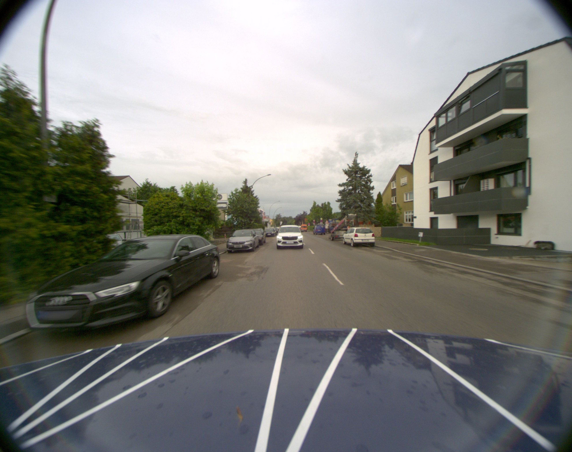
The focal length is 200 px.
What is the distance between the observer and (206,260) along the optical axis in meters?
5.60

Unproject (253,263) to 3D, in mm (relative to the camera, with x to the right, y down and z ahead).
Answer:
(-1522, 1594, 9119)

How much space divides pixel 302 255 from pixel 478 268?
7535 millimetres

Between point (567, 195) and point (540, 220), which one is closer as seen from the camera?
point (567, 195)

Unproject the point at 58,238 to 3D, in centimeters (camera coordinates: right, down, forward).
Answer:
(-564, 25, 496)

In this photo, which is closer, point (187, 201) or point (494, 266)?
point (494, 266)

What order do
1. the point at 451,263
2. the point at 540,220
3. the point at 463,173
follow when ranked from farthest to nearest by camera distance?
the point at 463,173, the point at 540,220, the point at 451,263

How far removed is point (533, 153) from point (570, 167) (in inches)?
76.6

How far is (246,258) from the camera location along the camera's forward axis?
1080 centimetres

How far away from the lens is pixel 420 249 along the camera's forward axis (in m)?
12.4

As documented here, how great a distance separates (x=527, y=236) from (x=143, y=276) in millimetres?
18403

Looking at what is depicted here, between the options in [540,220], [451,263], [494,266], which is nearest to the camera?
[494,266]

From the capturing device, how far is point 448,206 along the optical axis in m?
15.4

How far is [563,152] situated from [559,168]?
78cm

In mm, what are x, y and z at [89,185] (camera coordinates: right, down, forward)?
(-6012, -1314, 6107)

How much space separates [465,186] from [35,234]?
20788mm

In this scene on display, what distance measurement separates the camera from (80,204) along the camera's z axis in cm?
540

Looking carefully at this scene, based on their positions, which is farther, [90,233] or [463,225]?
[463,225]

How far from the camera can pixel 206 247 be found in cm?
606

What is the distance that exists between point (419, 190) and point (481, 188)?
7221mm

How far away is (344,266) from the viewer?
8.18 m

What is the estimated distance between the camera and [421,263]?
29.0 ft

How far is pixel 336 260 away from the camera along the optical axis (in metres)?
9.77
